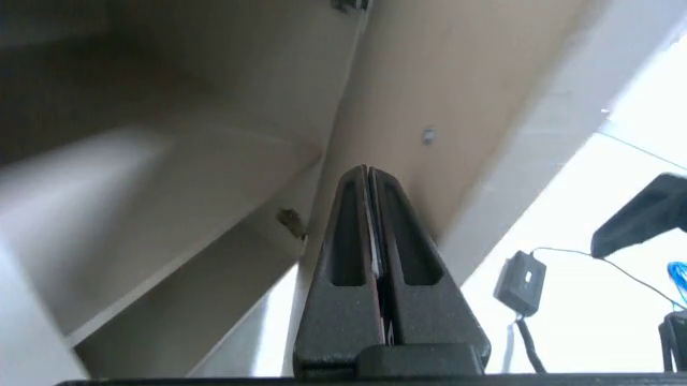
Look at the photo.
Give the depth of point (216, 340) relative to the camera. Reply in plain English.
Approximately 553 millimeters.

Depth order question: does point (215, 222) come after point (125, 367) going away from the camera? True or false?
False

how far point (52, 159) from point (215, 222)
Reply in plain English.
Somewhere around 200 millimeters.

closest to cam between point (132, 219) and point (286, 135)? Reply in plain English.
Point (132, 219), it seems.

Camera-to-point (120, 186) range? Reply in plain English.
About 382 millimeters.

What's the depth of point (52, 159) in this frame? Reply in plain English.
About 385 millimeters from the camera.

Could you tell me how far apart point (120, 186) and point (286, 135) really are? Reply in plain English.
The distance is about 233 millimeters.

